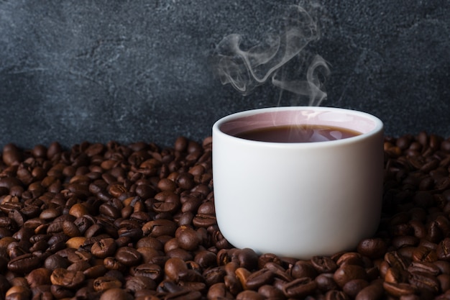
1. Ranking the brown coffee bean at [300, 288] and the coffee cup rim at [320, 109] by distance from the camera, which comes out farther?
the coffee cup rim
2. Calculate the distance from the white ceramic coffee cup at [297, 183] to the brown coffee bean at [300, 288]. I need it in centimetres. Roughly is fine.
roughly 4 centimetres
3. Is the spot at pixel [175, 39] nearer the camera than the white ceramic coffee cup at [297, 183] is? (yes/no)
no
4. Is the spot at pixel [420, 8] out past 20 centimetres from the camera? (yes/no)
yes
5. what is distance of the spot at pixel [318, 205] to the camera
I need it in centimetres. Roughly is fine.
roughly 36 centimetres
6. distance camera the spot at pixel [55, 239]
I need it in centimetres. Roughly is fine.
roughly 39 centimetres
